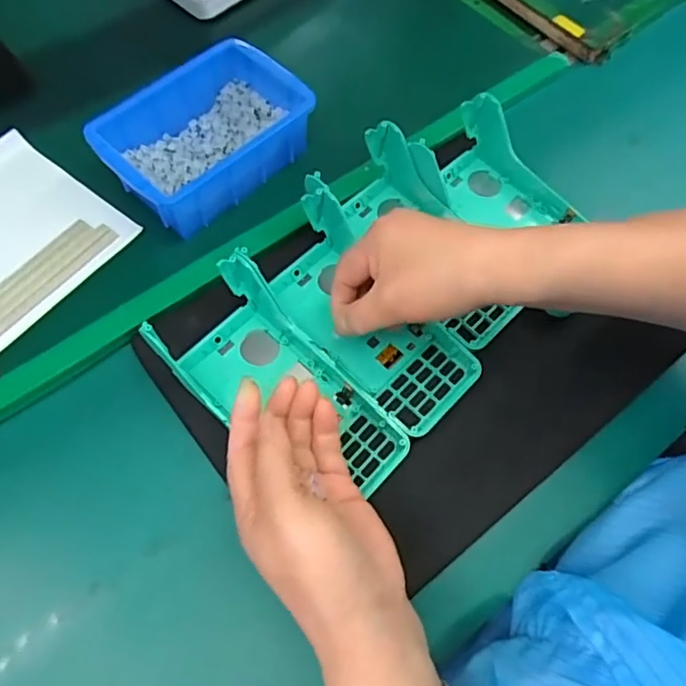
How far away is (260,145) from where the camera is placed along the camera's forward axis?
404 mm

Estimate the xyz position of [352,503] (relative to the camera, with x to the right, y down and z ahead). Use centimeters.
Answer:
(0.5, 8.7, 30.6)

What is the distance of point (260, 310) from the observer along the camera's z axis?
394 millimetres

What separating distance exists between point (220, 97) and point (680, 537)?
439 mm

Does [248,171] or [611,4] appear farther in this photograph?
[611,4]

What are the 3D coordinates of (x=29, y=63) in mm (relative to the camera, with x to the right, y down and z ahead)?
(-280, -250, 500)

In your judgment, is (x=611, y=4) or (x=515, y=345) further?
(x=611, y=4)

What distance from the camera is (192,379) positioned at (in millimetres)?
373

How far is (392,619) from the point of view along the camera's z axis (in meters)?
0.255

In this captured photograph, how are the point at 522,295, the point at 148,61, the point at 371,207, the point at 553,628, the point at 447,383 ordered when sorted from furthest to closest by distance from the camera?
the point at 148,61 → the point at 371,207 → the point at 447,383 → the point at 522,295 → the point at 553,628

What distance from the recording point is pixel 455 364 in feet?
1.300

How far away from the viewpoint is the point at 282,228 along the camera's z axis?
0.424m

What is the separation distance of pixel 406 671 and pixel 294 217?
1.001ft

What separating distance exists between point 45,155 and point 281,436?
33.0cm

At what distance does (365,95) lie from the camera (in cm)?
51.9

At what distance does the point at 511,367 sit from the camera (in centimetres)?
39.9

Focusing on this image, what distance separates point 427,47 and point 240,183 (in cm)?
25.0

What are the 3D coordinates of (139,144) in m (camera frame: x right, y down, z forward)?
(-0.158, -0.154, 0.434)

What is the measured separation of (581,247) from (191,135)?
317 mm

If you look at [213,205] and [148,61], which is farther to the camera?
[148,61]

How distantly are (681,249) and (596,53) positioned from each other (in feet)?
1.099

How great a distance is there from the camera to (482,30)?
21.02 inches

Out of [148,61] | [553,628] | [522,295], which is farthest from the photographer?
[148,61]
